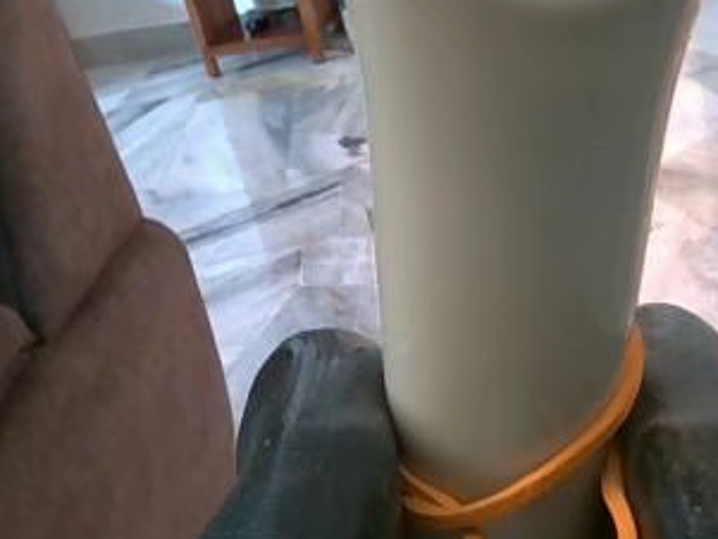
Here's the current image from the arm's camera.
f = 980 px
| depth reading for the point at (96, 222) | 86.8 centimetres. |
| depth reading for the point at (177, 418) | 92.1 centimetres. |
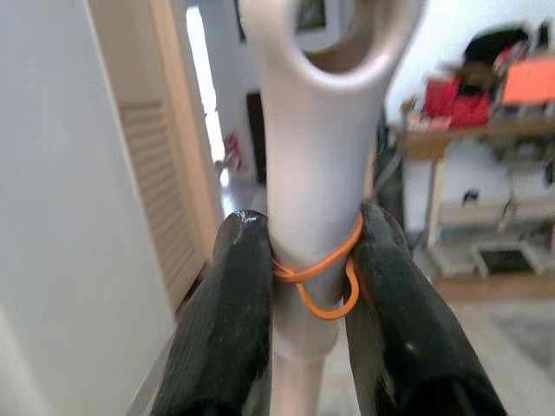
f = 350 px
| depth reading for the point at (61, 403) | 84.8 centimetres. |
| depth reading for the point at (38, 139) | 83.5 centimetres. |
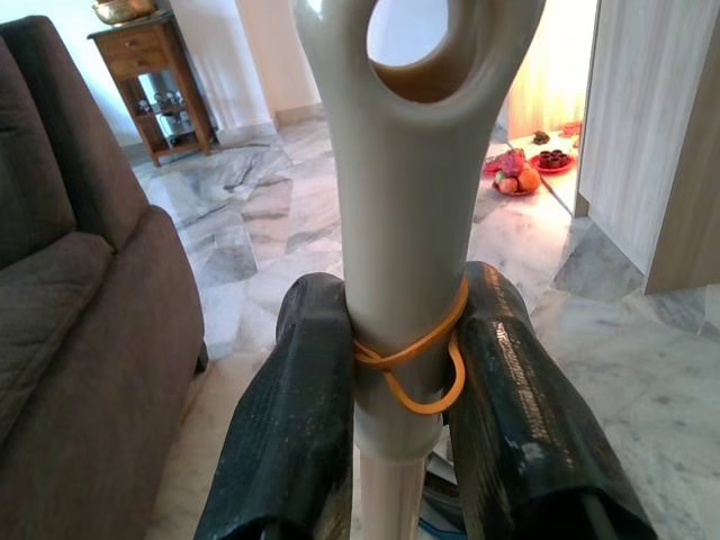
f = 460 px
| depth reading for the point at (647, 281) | 112.6 centimetres. |
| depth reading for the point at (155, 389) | 86.5 centimetres. |
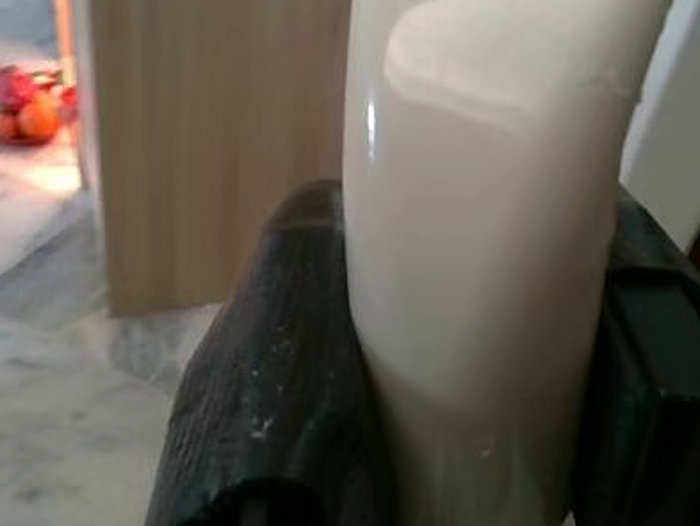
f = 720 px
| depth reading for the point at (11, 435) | 95.0 centimetres. |
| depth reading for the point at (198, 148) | 99.6 centimetres. |
